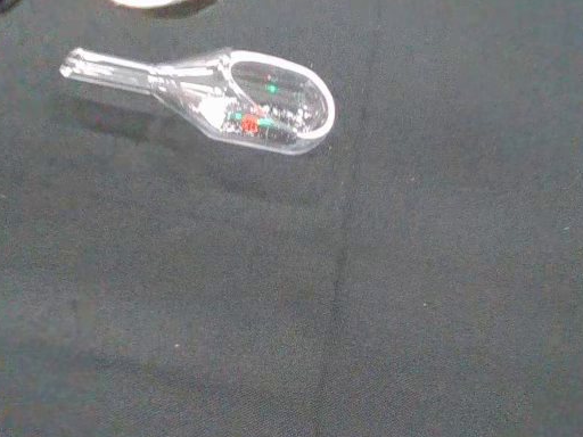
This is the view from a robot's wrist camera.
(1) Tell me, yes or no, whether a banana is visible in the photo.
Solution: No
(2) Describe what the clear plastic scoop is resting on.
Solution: A black cloth
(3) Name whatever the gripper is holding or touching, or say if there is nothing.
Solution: Nothing visible
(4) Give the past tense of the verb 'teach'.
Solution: Taught
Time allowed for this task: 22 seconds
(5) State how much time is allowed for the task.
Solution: 22 seconds
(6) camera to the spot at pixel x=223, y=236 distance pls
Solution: About 27.2 cm
